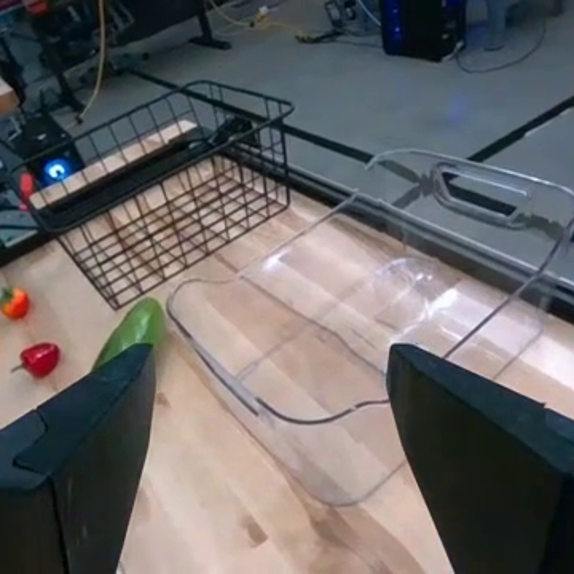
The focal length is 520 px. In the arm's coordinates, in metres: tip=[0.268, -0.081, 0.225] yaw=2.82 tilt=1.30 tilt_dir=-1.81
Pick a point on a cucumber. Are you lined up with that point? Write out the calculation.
Cucumber: pixel (144, 324)
Where the gripper would land, going straight down: below the picture
Error right in the picture ~ -0.150 m
Error up in the picture ~ 0.272 m
Picture right, in the arm's axes = (cos(yaw), sin(yaw)) = (cos(2.82), sin(2.82)) = (-0.949, 0.316)
Picture up, in the arm's axes = (-sin(yaw), cos(yaw)) = (-0.316, -0.949)
Move = error right * picture right + error up * picture up = -0.150 * (-0.949, 0.316) + 0.272 * (-0.316, -0.949) = (0.056, -0.306) m
Target = tip + move = (0.268, -0.081) + (0.056, -0.306) = (0.324, -0.387) m
Distance to move = sqrt(0.056**2 + (-0.306)**2) = 0.311 m
Lined up (within 0.02 m)? 0.311 >= 0.02, so no
